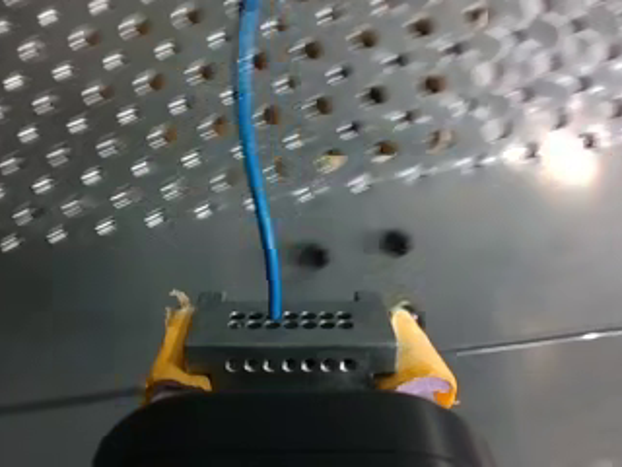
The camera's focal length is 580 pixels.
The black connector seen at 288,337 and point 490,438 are 15 centimeters apart.
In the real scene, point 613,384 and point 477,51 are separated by 13 centimeters, point to point.
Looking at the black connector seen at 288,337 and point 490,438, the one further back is point 490,438.
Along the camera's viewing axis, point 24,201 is 22 centimeters out.
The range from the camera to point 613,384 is 23 centimeters.
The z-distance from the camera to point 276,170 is 22 centimeters.
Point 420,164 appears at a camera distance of 22 centimeters.
